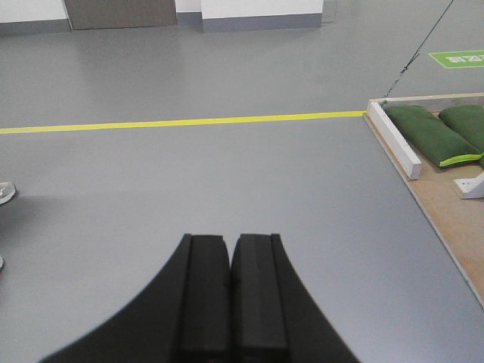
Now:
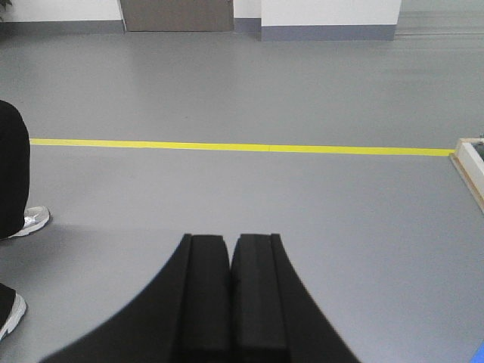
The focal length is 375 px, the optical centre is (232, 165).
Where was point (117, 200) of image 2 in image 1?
[78, 173]
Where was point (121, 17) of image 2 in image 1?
[66, 17]
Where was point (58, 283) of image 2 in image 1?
[30, 241]
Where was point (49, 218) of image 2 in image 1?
[15, 191]
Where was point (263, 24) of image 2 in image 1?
[204, 17]
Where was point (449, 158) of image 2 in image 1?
[363, 117]
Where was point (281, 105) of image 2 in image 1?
[223, 86]
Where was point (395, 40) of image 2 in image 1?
[322, 27]
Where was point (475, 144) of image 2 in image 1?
[381, 103]
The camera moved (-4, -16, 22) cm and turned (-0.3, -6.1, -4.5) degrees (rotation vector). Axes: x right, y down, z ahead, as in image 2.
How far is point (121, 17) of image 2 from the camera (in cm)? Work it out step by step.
Match in image 1: (66, 17)
Lens distortion: small
Without the rotation = (66, 17) rotated by (0.3, 6.1, 4.5) degrees = (123, 10)
Disparity in y = 10 - 17 = -7 px, too small to triangulate
Depth ~ 311.2 cm
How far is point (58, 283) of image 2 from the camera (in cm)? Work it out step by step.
Match in image 1: (30, 241)
Lens distortion: small
Without the rotation = (30, 241) rotated by (0.3, 6.1, 4.5) degrees = (74, 221)
Disparity in y = 221 - 283 = -62 px
Pixels from centre = 221 - 165 = 56 px
Depth = (focal length * move down - pixels from centre * move ahead) / disparity = (375 * (-16) - 56 * 22) / (-62) = (-6000 - 1232) / (-62) = -7232 / (-62) = 116.6 cm
